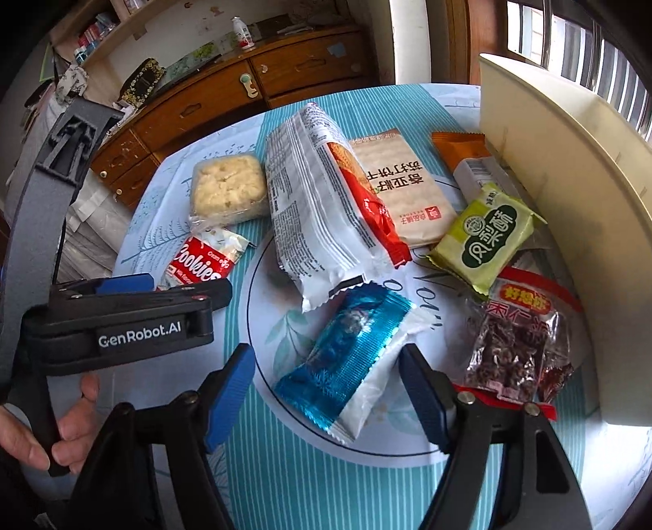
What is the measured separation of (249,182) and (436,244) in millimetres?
142

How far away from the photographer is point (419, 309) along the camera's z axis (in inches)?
5.18

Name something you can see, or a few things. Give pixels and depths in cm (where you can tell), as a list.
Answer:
- cream cracker packet [403, 187]: 15.8 cm
- biscuit pack [322, 207]: 12.0 cm
- blue foil packet [350, 358]: 11.2 cm
- cream box wall [571, 212]
- green pastry packet [488, 237]: 11.4 cm
- orange packet [460, 151]: 15.9 cm

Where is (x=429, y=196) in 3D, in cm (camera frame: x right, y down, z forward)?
(6.9, -5.7, 15.0)

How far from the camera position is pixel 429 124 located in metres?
0.209

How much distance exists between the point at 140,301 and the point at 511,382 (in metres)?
0.165

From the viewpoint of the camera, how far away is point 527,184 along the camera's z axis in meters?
0.141

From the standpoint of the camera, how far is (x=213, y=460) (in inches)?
4.59

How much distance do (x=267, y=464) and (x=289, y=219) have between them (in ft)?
0.467

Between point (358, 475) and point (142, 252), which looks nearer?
point (358, 475)

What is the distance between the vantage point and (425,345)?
0.125 metres

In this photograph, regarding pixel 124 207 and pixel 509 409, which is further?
pixel 124 207

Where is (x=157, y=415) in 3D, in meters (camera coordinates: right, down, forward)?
(-0.059, 0.046, 0.062)

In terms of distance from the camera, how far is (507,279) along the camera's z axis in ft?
0.384

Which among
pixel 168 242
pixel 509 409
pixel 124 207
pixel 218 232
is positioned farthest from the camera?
pixel 124 207

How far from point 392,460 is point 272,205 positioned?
16.3 cm

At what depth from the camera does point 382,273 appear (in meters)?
0.117

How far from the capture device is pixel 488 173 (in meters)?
0.142
